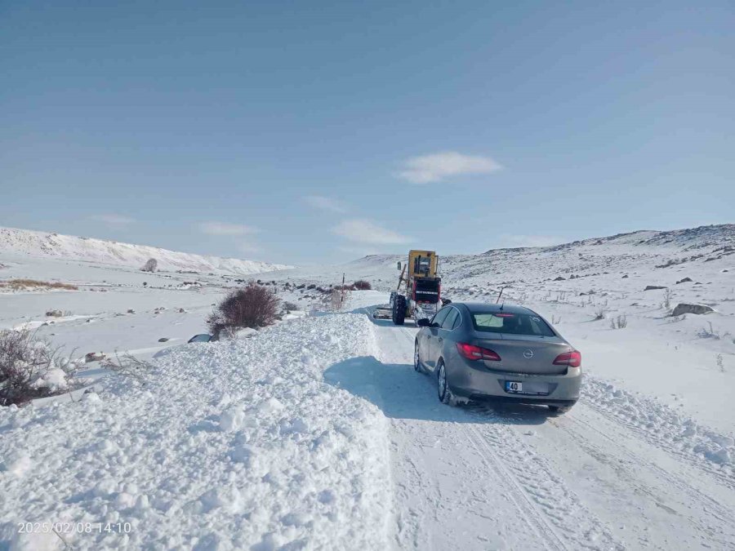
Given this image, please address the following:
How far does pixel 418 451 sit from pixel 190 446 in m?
2.50

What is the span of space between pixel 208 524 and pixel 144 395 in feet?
10.6

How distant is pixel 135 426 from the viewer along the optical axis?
4.81 meters

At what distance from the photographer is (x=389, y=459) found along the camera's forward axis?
194 inches

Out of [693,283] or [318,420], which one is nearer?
[318,420]

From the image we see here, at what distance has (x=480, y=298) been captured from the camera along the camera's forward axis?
110ft

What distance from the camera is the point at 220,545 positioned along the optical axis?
9.83 feet

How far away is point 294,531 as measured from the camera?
3256mm

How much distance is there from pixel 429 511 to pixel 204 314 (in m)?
24.4

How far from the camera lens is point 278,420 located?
5246 millimetres

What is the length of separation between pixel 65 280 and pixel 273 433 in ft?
213

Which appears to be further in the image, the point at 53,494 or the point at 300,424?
the point at 300,424

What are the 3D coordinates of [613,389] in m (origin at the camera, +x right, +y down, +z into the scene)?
(4.52, 2.10, 8.31)

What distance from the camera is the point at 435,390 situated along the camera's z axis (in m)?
7.99

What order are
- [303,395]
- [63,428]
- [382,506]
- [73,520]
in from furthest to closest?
[303,395], [63,428], [382,506], [73,520]

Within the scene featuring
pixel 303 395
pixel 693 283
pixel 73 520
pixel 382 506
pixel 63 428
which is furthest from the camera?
pixel 693 283

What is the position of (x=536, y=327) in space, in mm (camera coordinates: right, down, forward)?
(2654, 823, 7133)

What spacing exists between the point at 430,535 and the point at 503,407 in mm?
3943

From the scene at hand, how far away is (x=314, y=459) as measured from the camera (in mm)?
4398

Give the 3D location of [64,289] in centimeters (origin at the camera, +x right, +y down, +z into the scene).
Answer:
(-2986, 137, 4472)

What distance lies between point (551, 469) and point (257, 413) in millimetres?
3378

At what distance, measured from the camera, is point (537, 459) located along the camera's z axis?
203 inches

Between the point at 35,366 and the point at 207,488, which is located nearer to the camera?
the point at 207,488
